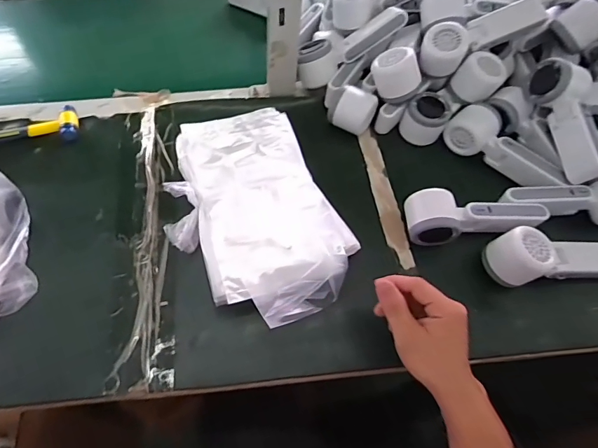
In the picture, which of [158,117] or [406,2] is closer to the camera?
[158,117]

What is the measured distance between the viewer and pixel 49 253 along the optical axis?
0.49 metres

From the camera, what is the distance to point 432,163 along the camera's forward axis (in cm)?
62.5

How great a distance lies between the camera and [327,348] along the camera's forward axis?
48.1 centimetres

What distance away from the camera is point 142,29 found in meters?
0.97

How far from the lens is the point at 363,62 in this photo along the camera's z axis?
633 mm

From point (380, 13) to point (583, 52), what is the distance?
0.30 m

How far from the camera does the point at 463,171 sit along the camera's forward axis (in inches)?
24.45

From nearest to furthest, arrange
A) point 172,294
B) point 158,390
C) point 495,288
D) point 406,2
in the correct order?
1. point 158,390
2. point 172,294
3. point 495,288
4. point 406,2

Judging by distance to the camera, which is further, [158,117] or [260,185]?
[158,117]

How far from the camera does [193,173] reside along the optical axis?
49.2 centimetres

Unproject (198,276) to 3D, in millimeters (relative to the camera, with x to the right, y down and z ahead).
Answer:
(-120, 62, 478)

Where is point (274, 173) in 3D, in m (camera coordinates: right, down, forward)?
(-0.031, -0.061, 0.501)

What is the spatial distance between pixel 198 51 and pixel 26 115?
0.44 meters

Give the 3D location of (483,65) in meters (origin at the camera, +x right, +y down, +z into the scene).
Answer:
(0.246, -0.214, 0.579)

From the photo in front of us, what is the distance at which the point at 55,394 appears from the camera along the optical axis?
0.45m

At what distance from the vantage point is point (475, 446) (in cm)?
39.0

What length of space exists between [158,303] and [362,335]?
25.1cm

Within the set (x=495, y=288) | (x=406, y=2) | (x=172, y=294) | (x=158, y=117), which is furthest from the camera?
(x=406, y=2)

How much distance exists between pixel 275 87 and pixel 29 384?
0.50m

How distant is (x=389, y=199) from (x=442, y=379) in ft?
0.82

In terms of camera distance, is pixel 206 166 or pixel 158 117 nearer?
pixel 206 166

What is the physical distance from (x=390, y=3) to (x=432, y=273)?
405 millimetres
